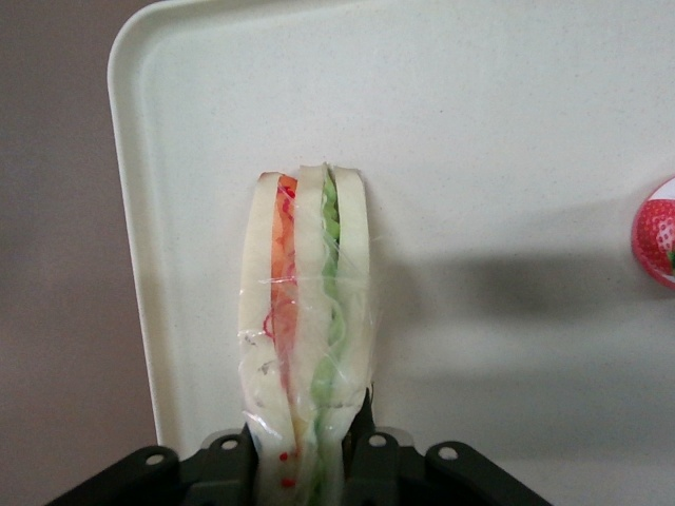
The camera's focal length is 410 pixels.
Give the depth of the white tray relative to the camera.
roughly 171mm
